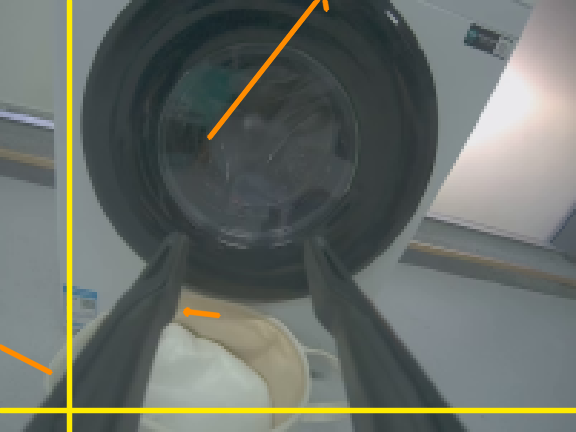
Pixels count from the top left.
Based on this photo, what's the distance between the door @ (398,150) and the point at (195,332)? 45.8 centimetres
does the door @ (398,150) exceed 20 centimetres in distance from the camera yes
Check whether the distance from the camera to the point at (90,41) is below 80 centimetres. yes
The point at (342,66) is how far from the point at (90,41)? 31.3 centimetres
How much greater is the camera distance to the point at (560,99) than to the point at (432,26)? 89.6 centimetres
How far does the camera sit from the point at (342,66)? 38.3 centimetres
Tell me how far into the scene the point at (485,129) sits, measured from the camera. 129.6 centimetres
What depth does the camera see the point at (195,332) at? 53.0 centimetres
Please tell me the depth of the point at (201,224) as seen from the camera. 46.2 centimetres
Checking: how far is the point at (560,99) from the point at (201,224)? 157.9 centimetres
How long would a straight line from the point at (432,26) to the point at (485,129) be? 113.1 centimetres
